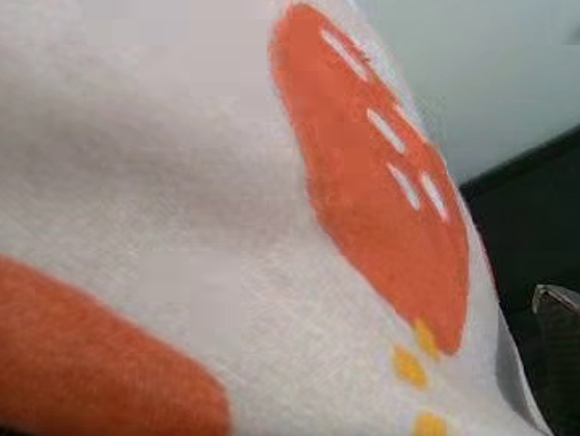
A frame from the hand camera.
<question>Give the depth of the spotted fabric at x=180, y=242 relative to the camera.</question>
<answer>61mm</answer>
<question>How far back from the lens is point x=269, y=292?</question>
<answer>63mm</answer>
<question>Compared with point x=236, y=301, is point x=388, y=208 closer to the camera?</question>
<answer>nope</answer>
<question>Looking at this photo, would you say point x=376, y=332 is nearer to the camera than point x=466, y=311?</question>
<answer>yep</answer>
